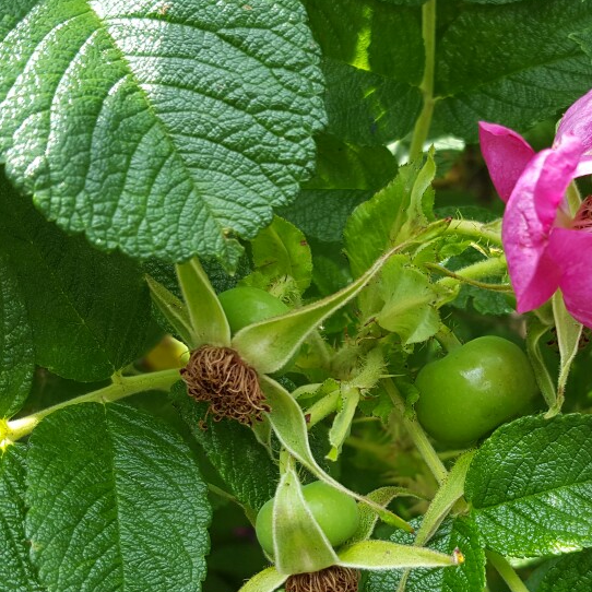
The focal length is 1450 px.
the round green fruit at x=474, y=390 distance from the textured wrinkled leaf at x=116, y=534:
62mm
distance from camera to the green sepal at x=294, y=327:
221mm
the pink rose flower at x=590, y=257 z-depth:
207mm
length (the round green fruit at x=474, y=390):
20mm
